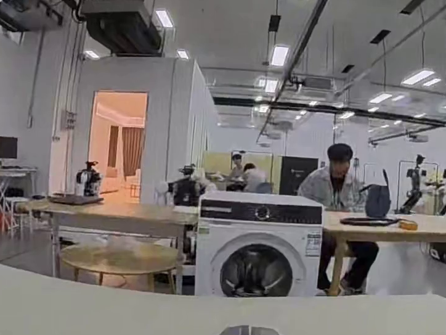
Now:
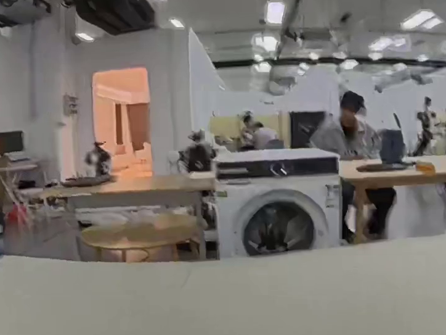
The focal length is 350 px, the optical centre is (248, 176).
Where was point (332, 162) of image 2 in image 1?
[316, 212]
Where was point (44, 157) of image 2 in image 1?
[35, 168]
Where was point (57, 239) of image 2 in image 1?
[37, 252]
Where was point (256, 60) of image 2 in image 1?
[255, 101]
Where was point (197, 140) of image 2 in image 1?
[187, 173]
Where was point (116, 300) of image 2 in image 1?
[86, 321]
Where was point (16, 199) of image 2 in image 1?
[2, 206]
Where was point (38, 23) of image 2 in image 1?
[48, 33]
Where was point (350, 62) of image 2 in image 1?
[348, 113]
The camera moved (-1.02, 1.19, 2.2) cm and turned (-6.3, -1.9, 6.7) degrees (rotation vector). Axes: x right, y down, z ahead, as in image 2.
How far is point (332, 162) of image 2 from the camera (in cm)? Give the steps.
Same point in image 1: (316, 212)
Lens distortion: small
With the camera's turn undone = (316, 212) rotated by (6.3, 1.9, -6.7) degrees = (329, 165)
Parallax in x = 329 − 332 = -3 px, too small to triangulate
Depth ≈ 161.2 cm
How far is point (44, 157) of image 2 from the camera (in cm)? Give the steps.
Same point in image 1: (35, 168)
Lens distortion: too large to triangulate
Depth ≈ 572.0 cm
